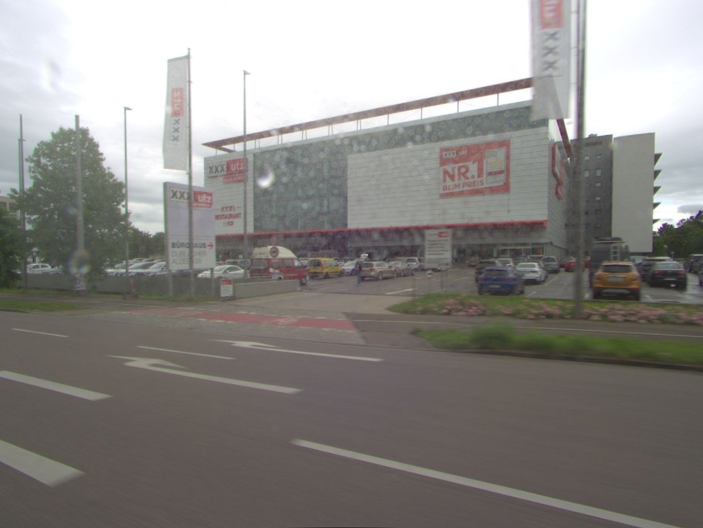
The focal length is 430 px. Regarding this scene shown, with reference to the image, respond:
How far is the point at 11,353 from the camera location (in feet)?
27.0

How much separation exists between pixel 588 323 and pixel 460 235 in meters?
63.2

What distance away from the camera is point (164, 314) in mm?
15657

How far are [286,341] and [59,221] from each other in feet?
71.4

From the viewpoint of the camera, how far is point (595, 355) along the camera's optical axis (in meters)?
7.78

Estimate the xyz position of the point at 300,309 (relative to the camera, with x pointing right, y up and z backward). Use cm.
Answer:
(-198, -172, -1665)

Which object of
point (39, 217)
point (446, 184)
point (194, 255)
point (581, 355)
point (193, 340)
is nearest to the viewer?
point (581, 355)

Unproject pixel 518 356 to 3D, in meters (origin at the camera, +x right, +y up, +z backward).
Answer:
(3.16, -1.69, -8.22)

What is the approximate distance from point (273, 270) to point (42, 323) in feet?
50.4

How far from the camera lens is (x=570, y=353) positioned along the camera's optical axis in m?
7.93

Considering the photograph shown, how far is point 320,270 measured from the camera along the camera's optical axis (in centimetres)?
3766

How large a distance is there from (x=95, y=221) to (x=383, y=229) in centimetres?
5253

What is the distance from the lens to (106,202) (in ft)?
85.3

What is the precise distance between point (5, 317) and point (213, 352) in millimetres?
11460

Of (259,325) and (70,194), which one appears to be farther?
(70,194)

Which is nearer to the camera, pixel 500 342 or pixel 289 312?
pixel 500 342

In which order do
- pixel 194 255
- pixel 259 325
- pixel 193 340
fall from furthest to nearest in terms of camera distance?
pixel 194 255, pixel 259 325, pixel 193 340

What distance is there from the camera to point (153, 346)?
9.36 m

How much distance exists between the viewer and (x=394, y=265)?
1556 inches

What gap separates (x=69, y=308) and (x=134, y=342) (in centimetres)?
1028

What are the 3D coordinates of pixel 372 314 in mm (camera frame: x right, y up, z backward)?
(704, -1678, -14798)

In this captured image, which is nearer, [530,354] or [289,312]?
[530,354]

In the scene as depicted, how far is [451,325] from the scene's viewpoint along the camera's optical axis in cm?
1179
